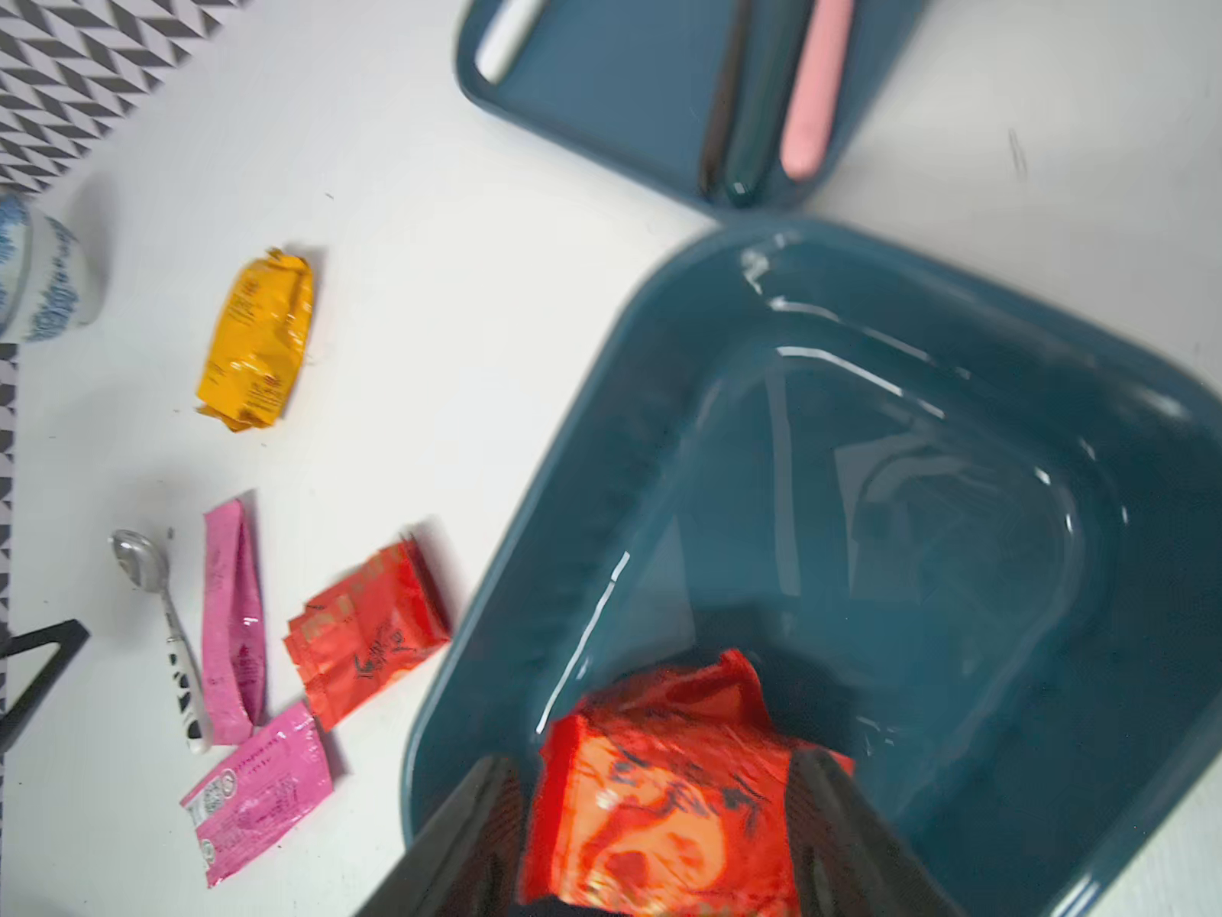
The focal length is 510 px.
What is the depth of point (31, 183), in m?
0.542
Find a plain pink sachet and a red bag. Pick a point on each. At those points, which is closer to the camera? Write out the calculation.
Plain pink sachet: at (232, 587), depth ≈ 32.7 cm
Red bag: at (370, 628), depth ≈ 26.4 cm
Comparison: 26.4 < 32.7
Closer: red bag
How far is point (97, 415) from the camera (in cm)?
44.2
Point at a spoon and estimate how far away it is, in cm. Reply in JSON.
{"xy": [140, 558], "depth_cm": 38.9}
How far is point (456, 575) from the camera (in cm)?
25.7
